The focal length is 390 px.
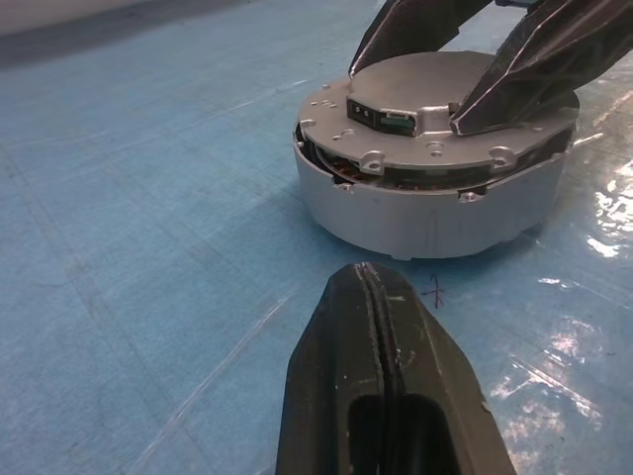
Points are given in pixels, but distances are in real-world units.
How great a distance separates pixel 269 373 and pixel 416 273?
0.06 meters

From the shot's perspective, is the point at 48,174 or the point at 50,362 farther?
the point at 48,174

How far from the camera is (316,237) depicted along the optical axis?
15.1cm

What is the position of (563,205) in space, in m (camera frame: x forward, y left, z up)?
(0.150, -0.096, 0.014)

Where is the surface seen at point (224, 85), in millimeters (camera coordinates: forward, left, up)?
(285, 69, 115)

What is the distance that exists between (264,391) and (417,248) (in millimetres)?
62

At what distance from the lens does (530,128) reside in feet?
0.36

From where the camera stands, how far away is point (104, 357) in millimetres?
118

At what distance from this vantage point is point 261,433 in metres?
0.10

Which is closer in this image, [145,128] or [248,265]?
[248,265]

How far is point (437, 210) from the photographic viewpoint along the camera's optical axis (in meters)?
0.11

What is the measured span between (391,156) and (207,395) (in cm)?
8.5

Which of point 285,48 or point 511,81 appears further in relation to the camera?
point 285,48

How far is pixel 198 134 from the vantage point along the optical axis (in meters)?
0.23

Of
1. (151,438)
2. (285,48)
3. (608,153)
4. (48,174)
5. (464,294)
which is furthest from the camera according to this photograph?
(285,48)

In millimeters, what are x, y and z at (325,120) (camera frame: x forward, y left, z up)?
(131, -3, 41)

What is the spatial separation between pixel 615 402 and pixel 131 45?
475 mm

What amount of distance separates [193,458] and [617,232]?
0.509ft

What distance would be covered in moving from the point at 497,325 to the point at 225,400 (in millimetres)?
81

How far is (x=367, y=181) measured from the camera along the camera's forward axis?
0.12 metres

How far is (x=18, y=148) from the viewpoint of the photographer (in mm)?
238

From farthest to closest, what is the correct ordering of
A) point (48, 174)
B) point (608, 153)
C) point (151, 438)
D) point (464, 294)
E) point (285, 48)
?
point (285, 48) > point (48, 174) > point (608, 153) > point (464, 294) > point (151, 438)

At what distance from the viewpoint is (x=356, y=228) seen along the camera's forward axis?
0.13 m
